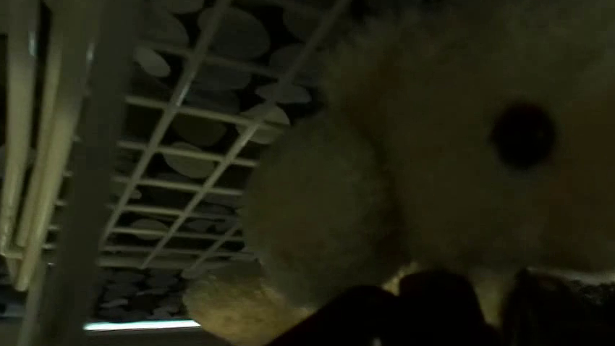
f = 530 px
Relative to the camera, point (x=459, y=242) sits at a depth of 12.5 cm.
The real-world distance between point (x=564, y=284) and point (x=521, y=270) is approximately 1.1 cm.
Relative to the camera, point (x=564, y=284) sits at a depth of 12.1 cm.
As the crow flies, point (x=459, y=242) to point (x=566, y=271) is 2.6 cm.
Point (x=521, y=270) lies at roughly 12.2 cm from the camera.
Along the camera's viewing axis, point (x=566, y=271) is 11.8 cm out.
